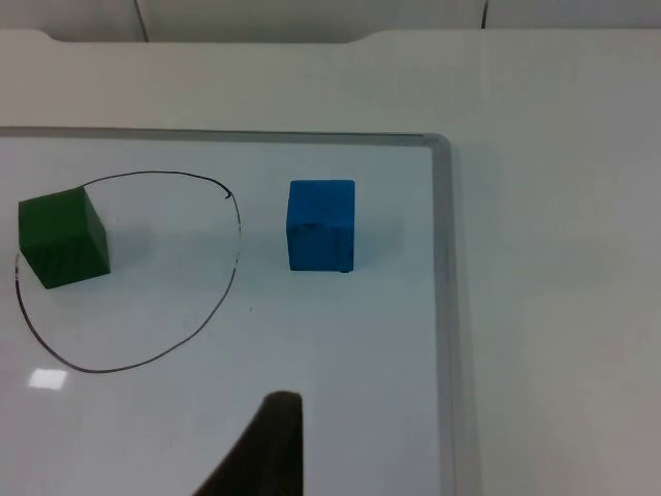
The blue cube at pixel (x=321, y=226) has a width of 4.9 cm.
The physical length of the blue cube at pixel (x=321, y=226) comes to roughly 6.9 cm.
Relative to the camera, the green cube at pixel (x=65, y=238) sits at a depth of 45.1 cm.
